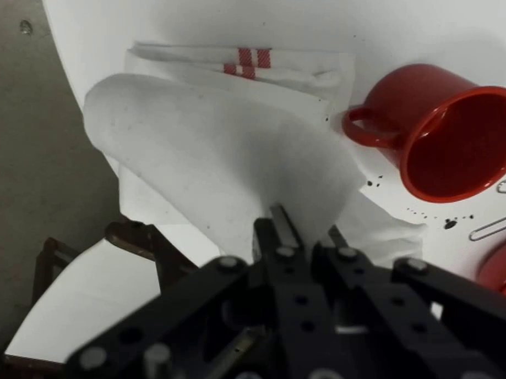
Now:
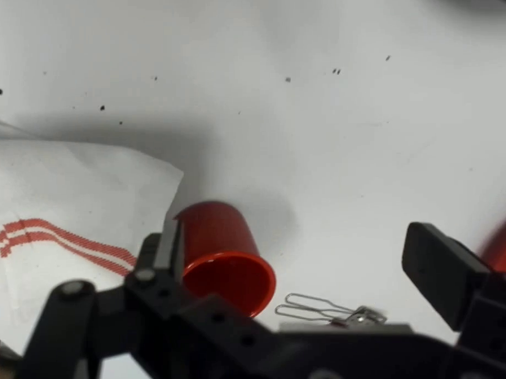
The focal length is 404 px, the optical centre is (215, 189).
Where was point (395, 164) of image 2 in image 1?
out of view
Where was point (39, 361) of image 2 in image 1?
on the gripper
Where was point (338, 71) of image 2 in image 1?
out of view
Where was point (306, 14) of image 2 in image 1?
out of view
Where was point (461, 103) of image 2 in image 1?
out of view
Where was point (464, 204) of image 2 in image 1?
out of view
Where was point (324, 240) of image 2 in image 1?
out of view
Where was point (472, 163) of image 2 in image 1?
out of view
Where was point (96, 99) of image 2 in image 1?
out of view
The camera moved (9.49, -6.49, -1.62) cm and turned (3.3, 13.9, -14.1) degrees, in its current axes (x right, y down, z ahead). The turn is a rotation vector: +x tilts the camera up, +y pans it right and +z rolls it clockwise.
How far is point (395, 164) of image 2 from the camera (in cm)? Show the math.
Match in image 1: out of view, so can't triangulate
Depth: about 40.1 cm
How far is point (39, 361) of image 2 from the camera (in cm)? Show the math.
Match in image 1: it moves with the camera, so can't triangulate
Depth: about 8.5 cm
